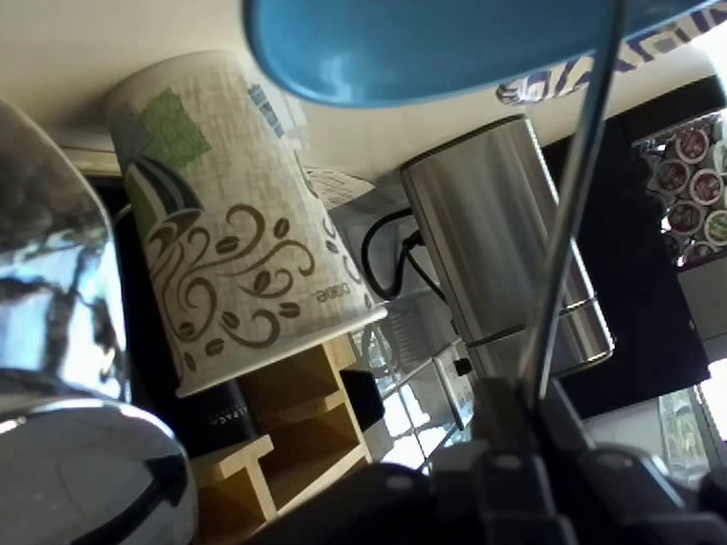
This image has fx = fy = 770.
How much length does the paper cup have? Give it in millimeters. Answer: In the real world, the longest dimension of the paper cup is about 113 mm.
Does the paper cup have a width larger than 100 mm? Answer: no
